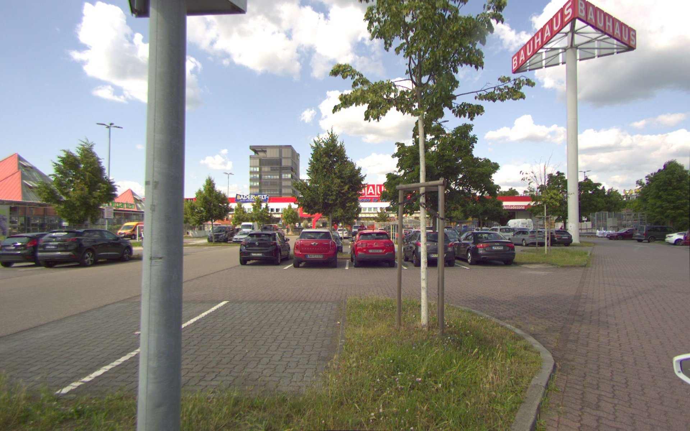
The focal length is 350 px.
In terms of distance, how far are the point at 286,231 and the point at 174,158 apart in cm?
7199

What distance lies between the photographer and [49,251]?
14.4m

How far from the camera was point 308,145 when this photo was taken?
63.6ft

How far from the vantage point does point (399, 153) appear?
1962 cm

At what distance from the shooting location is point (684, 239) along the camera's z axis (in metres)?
30.1

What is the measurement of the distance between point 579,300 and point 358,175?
43.8ft

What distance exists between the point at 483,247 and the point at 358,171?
7.97 m

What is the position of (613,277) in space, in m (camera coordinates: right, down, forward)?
(8.05, 1.72, 10.71)

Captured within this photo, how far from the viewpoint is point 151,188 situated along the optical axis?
6.60ft

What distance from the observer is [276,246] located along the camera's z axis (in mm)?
15180

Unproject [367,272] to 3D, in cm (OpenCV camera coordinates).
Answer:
(67, 180, 1218)

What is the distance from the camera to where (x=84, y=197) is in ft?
62.0

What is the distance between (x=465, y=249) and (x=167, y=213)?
49.6 ft

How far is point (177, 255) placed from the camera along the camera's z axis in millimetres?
2055

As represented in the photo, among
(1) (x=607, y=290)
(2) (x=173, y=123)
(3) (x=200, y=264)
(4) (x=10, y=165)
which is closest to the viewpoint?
(2) (x=173, y=123)

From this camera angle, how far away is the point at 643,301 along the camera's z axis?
717 cm

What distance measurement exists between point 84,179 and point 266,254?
1154 centimetres

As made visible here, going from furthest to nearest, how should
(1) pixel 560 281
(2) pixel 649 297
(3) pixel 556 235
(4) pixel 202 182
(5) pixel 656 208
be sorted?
1. (5) pixel 656 208
2. (4) pixel 202 182
3. (3) pixel 556 235
4. (1) pixel 560 281
5. (2) pixel 649 297

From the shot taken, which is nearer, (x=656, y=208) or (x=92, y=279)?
(x=92, y=279)

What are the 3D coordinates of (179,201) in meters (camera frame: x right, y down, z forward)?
(-1.00, -0.10, 2.09)

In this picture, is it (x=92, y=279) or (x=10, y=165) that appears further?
(x=10, y=165)

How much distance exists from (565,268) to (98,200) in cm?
2216

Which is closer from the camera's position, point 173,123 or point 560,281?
point 173,123
